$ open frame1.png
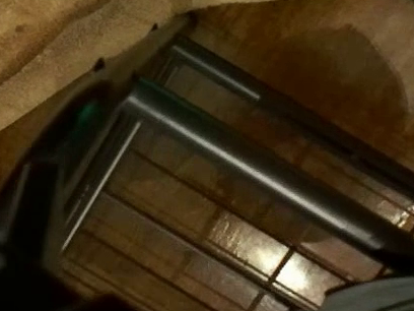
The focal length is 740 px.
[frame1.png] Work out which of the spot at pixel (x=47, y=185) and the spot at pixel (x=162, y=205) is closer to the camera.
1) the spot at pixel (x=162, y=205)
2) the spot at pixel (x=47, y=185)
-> 2
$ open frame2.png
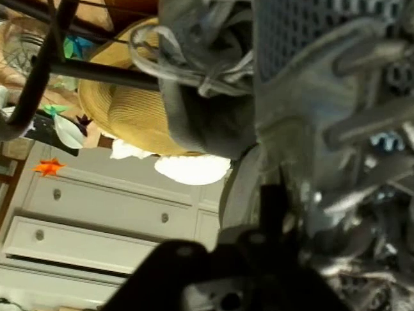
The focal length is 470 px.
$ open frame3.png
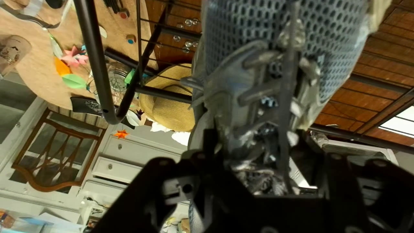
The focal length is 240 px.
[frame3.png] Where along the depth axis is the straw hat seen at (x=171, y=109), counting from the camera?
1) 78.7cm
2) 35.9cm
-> 1
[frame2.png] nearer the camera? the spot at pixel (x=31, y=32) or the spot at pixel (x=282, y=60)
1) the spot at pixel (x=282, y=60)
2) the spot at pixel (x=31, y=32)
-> 1
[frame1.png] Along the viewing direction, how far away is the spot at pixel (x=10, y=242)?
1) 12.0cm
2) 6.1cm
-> 1
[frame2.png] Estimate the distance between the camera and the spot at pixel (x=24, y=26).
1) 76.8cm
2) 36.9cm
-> 1
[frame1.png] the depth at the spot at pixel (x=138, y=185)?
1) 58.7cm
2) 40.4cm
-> 1
